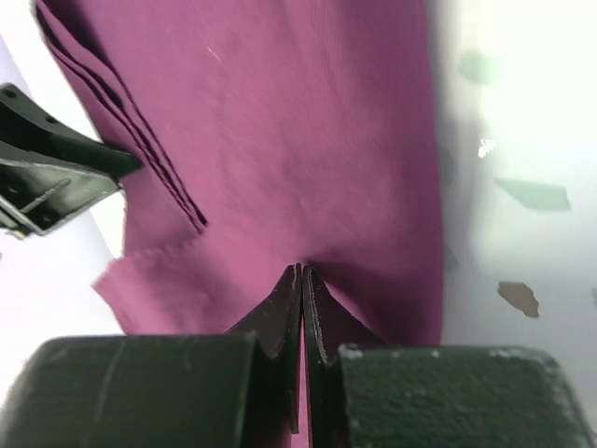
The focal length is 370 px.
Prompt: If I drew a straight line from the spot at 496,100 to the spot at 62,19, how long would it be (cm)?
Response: 28.3

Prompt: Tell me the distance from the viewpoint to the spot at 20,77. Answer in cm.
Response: 61.4

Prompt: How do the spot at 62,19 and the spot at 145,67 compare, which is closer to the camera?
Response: spot at 145,67

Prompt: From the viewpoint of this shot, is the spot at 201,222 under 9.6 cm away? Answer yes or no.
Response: No

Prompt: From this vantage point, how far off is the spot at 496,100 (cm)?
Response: 7.5

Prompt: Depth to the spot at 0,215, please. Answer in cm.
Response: 27.2

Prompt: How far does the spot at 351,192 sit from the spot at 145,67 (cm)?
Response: 15.3

